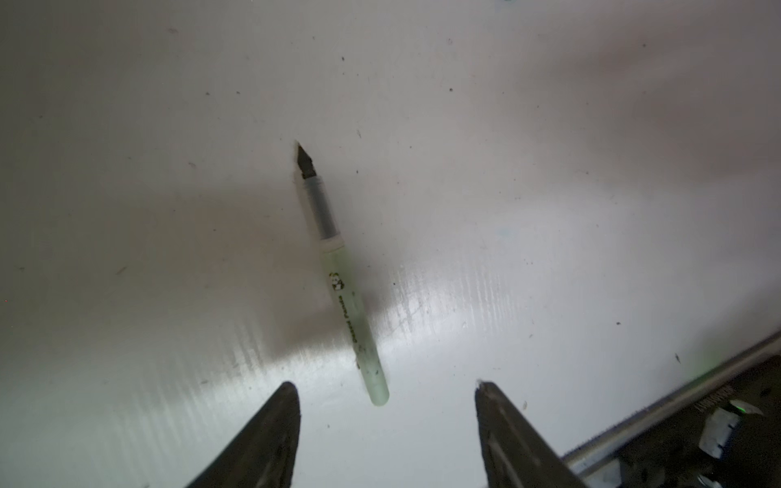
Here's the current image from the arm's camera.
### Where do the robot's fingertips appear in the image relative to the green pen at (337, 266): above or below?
In the image, the robot's fingertips are below the green pen at (337, 266).

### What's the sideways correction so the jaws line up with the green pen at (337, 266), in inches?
1.0 inches left to line up with the green pen at (337, 266).

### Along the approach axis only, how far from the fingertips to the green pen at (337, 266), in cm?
Looks like 5.4 centimeters.

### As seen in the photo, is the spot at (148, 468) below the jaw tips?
Yes.

